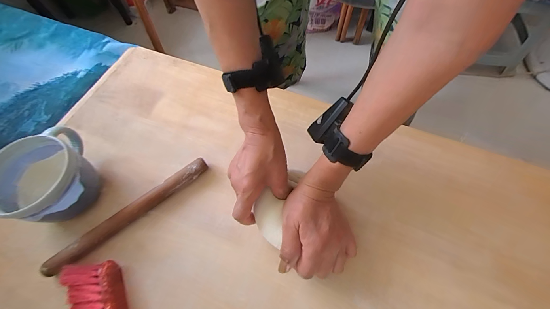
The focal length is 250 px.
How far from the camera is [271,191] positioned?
1.142ft

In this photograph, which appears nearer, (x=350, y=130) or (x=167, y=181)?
(x=350, y=130)

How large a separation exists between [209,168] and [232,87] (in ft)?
0.58

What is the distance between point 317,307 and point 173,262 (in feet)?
0.69

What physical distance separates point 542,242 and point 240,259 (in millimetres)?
424

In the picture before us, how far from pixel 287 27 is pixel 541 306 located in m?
0.62

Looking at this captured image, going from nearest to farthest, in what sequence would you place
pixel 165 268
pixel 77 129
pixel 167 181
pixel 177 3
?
pixel 165 268 < pixel 167 181 < pixel 77 129 < pixel 177 3

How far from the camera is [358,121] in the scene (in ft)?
0.90

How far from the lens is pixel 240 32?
28.3cm

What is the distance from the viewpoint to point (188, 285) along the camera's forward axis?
1.145ft

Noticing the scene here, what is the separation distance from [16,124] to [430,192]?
2.612 feet

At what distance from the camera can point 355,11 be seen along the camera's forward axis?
39.84 inches

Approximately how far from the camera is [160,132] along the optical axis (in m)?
0.47

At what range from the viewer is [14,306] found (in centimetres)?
36.0

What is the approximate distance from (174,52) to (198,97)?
104.8 centimetres

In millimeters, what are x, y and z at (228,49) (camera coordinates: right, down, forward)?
(-53, -120, 284)

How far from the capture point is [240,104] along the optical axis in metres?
0.31

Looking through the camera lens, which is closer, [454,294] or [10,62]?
[454,294]

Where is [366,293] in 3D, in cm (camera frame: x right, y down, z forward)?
(12.4, 18.8, 33.7)

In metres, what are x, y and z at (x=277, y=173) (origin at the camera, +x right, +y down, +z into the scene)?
(0.003, 0.025, 0.327)

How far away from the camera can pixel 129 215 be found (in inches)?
15.06

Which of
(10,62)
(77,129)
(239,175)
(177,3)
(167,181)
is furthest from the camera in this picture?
(177,3)
